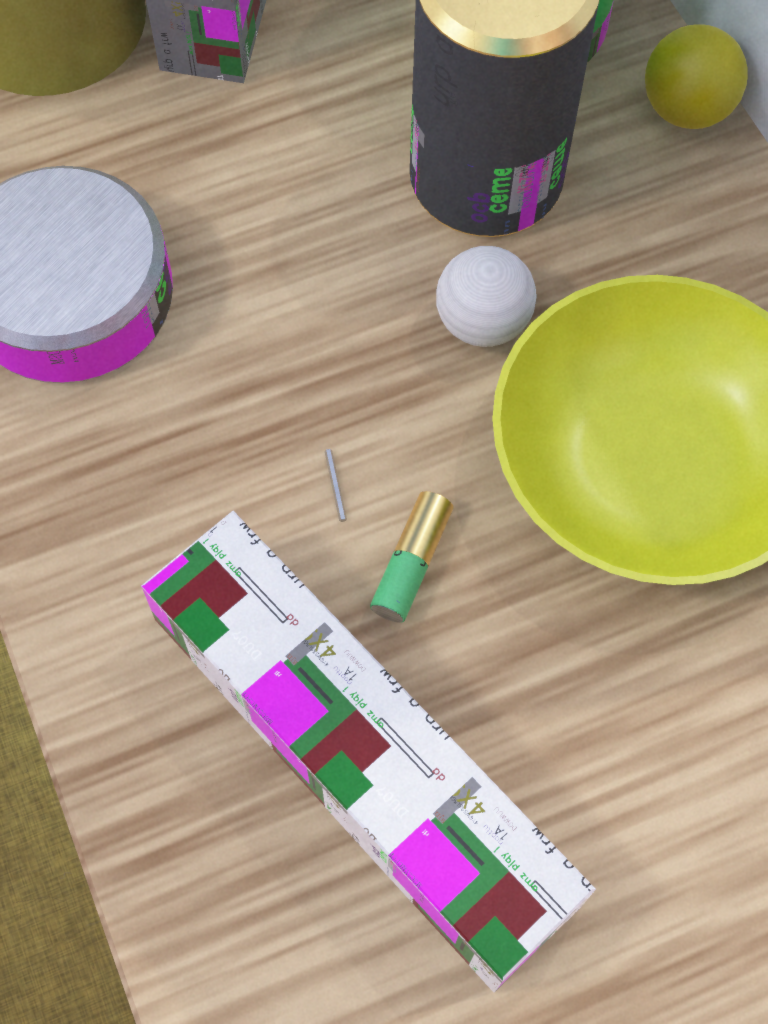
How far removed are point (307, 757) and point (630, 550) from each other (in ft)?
0.49

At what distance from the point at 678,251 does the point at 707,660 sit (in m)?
0.18

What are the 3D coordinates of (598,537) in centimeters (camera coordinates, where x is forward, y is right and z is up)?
(58.0, 8.1, -1.0)

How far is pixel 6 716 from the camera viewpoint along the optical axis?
1.35 m

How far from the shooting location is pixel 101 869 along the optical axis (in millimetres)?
540

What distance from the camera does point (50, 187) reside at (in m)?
0.61

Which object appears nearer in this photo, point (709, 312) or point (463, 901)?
point (463, 901)

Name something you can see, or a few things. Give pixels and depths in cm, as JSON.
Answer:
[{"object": "box", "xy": [367, 750], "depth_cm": 51.7}, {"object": "can", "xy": [78, 274], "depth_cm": 59.4}]

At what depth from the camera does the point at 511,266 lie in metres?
0.59

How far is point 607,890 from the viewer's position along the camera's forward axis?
21.20 inches

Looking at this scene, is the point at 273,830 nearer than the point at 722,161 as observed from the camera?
Yes

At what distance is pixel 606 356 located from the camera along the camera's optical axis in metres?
0.61

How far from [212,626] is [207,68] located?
27.0cm

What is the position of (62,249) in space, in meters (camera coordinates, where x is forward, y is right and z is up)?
(0.599, -0.126, 0.103)

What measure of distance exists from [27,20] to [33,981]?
34.72 inches

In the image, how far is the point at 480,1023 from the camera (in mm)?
521

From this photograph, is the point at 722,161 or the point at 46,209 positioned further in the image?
the point at 722,161

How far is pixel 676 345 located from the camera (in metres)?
0.61
